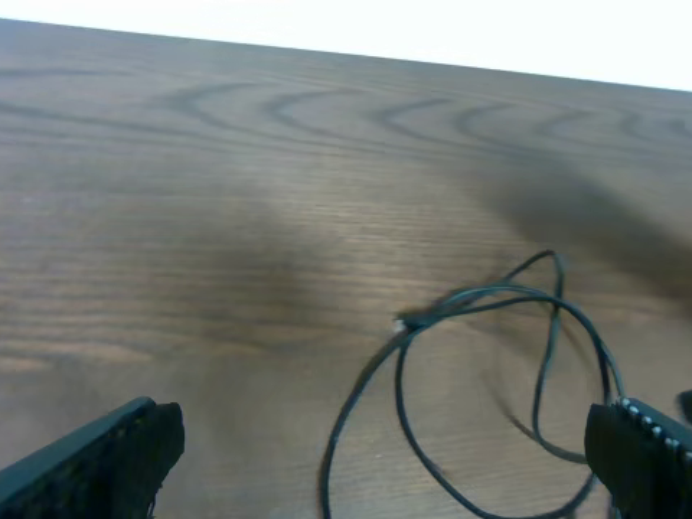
In the comparison between pixel (137, 32) and pixel (408, 423), the closer to the camera is pixel (408, 423).
For pixel (293, 202) versus pixel (428, 28), closer to the camera is pixel (293, 202).
Looking through the camera, pixel (649, 101) is about 61 cm away.
Comparing how far pixel (515, 316) and pixel (54, 424) are from the camera, the nearer is pixel (54, 424).
distance from pixel (137, 32) to pixel (428, 28) is roughly 31 cm
